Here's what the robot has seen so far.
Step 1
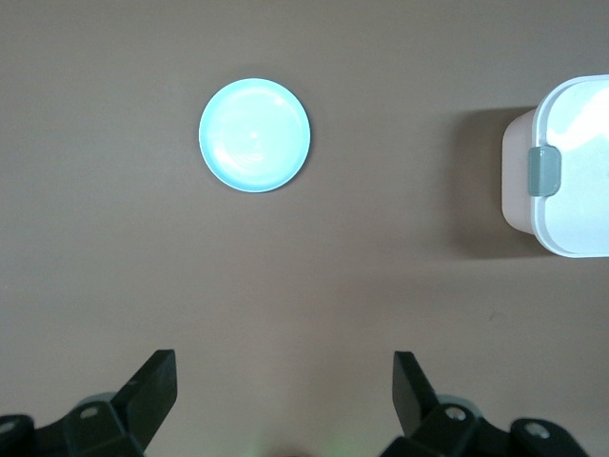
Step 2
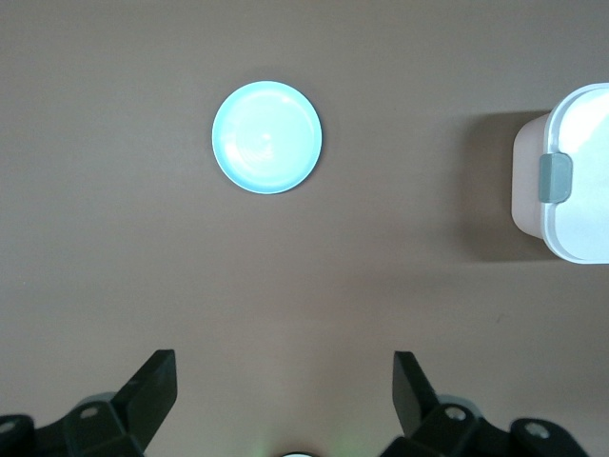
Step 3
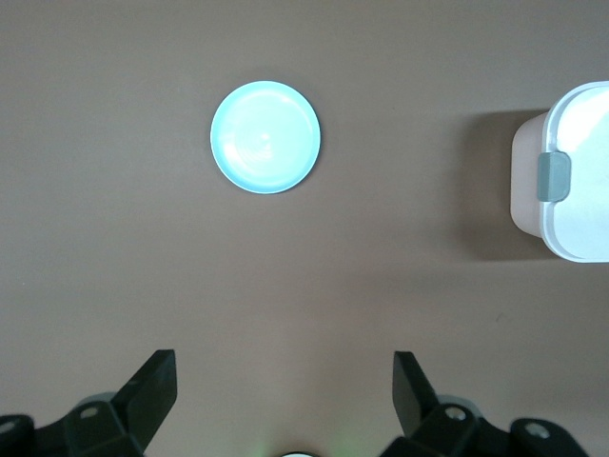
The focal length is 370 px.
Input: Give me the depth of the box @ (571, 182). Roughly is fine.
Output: ~483 millimetres
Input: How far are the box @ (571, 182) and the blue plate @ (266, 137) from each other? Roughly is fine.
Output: ~453 millimetres
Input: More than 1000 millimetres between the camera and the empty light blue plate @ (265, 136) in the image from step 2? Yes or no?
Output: No
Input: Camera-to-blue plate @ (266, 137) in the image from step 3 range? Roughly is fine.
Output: ~629 millimetres
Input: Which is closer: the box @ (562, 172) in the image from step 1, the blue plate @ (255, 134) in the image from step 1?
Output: The box
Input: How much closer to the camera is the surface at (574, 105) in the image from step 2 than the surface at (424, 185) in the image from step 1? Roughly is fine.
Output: 167 millimetres
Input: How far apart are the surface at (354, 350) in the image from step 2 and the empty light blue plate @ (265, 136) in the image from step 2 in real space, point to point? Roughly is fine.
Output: ~419 millimetres
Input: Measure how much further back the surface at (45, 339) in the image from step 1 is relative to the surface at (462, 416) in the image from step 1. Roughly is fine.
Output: ~569 millimetres
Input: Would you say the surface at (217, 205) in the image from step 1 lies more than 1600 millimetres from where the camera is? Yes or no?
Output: No
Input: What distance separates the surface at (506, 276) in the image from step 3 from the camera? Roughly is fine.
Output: ~662 millimetres
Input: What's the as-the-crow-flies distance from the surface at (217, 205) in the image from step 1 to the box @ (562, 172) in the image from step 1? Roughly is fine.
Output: ~519 millimetres
